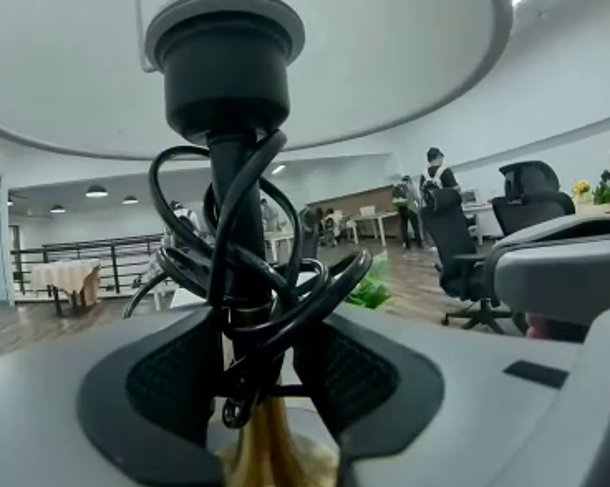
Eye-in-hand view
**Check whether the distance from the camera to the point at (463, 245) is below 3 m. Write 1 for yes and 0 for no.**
1

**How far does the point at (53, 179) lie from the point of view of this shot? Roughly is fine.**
roughly 3.0 m

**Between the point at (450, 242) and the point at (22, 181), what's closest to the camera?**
the point at (450, 242)

